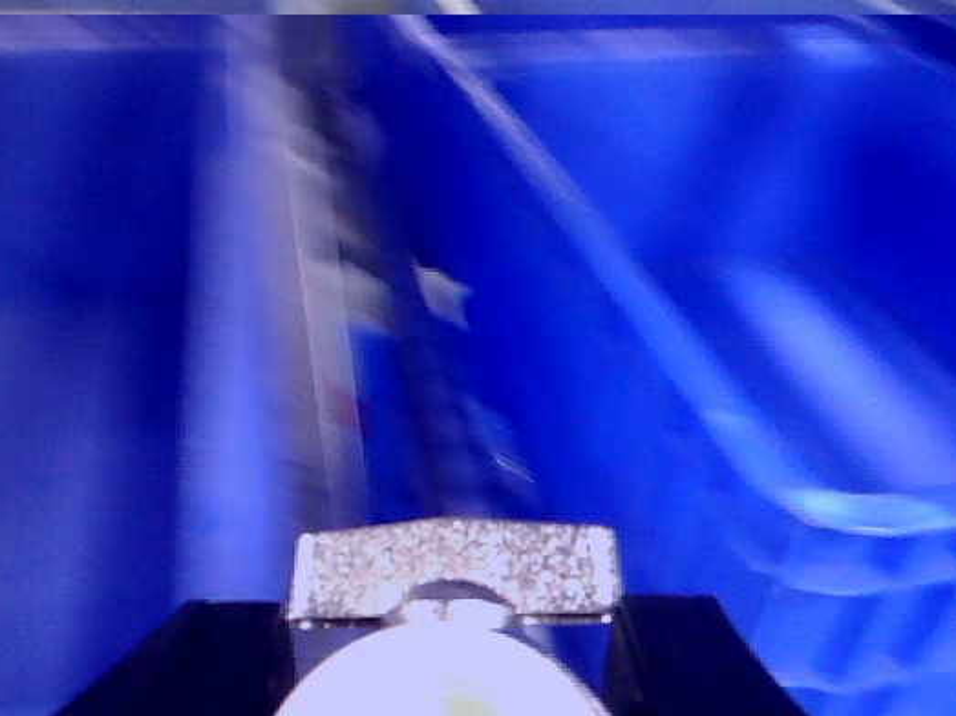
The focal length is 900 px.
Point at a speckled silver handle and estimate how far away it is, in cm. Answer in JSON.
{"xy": [456, 565], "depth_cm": 11.6}
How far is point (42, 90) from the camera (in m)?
0.51
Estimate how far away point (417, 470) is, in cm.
51.0
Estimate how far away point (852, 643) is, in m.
0.28
